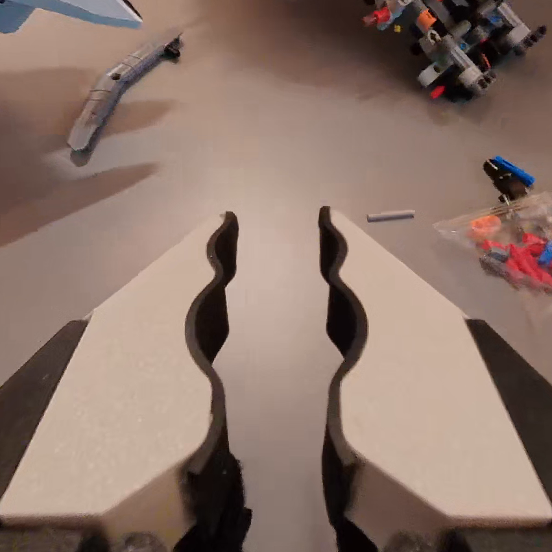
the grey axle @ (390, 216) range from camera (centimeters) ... 25.9
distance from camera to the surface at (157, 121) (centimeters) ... 29.0
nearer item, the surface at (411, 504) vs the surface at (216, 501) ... surface at (411, 504)
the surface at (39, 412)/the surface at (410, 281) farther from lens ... surface at (410, 281)
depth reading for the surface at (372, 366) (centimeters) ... 8.4
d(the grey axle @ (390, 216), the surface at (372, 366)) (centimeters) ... 18.5
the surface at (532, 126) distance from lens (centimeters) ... 29.8
